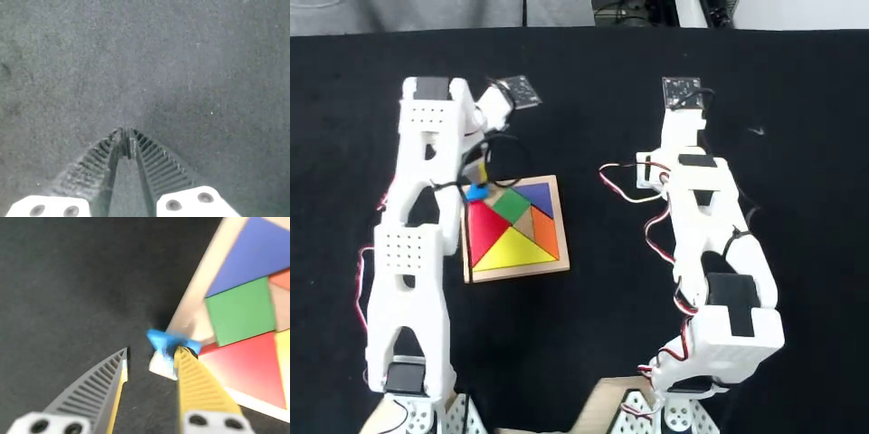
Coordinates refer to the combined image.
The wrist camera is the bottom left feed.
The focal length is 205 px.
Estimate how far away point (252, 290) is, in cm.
11.8
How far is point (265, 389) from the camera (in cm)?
14.2
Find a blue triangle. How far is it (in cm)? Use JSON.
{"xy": [168, 340], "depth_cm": 12.5}
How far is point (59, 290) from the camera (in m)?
0.13
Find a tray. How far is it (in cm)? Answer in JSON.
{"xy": [195, 275], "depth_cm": 11.9}
